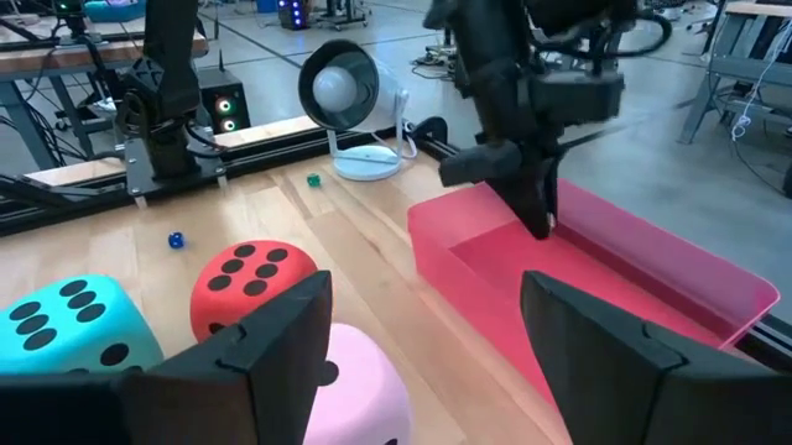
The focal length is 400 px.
Euclidean distance to the small white lamp at pixel (348, 97) from fingertips	44.7 cm
